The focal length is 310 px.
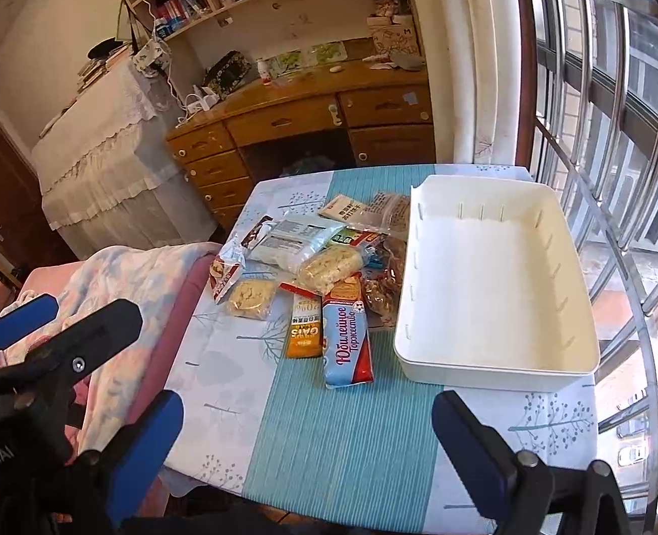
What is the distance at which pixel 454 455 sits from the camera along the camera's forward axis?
87mm

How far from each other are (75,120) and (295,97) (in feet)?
4.72

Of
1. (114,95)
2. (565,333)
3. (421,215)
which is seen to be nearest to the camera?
(565,333)

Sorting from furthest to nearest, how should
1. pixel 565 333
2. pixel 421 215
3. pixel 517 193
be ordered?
pixel 421 215 → pixel 517 193 → pixel 565 333

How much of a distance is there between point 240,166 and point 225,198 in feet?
0.81

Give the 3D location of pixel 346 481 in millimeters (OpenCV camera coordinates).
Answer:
(24, 246, 293)

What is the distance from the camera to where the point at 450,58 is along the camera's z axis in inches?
17.36

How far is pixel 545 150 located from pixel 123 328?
0.96m

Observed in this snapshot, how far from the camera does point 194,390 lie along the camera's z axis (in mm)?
419

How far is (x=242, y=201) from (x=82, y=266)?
0.84 metres

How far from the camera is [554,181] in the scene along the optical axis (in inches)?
25.04

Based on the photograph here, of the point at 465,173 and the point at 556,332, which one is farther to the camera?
the point at 465,173

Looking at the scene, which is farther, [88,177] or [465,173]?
[88,177]

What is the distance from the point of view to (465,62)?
0.43 metres

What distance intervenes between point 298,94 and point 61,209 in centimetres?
191.0

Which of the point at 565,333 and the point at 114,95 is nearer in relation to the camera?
the point at 565,333

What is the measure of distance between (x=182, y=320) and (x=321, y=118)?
86.1 centimetres

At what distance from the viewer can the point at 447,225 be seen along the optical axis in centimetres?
50.3

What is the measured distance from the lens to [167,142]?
1251 millimetres

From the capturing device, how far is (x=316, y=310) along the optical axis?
0.44 metres

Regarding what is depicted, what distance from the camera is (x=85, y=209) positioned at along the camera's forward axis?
4.979 ft

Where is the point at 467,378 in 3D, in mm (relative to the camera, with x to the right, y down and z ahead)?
(155, 117, 299)

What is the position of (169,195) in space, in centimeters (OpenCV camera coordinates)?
(-82.2, -40.0, 142.9)
